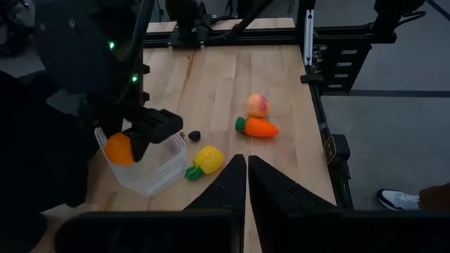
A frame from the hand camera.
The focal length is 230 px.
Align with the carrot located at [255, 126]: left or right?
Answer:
Right, no doubt.
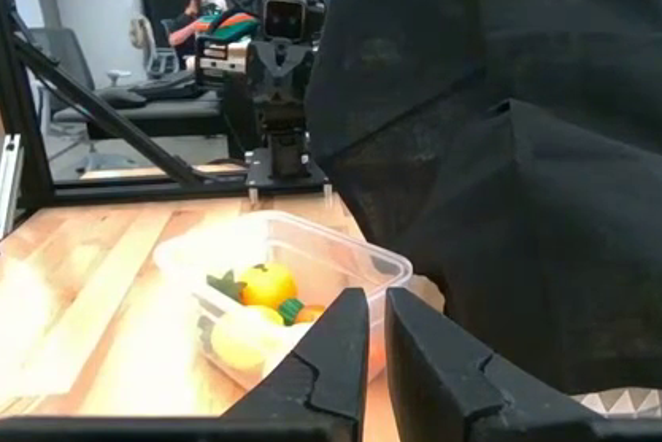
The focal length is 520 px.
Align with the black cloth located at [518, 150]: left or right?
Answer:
Right, no doubt.
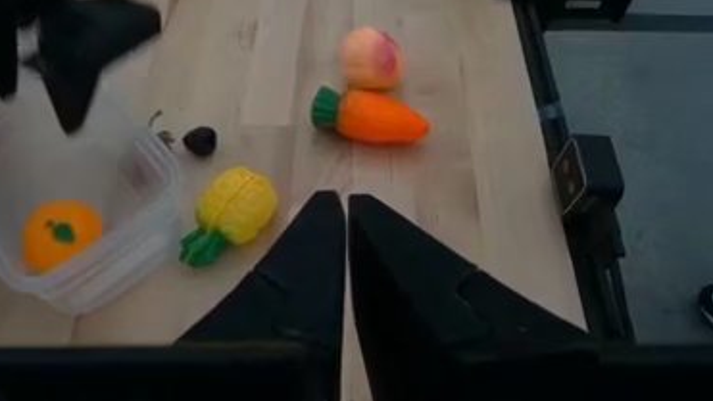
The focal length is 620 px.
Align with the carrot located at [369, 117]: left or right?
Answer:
Right, no doubt.
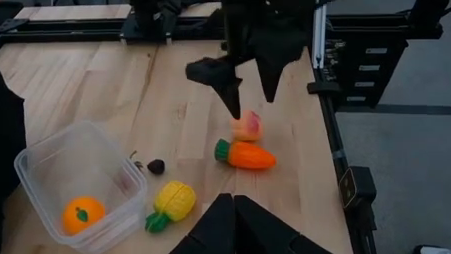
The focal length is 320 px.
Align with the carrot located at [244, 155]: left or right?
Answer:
Right, no doubt.
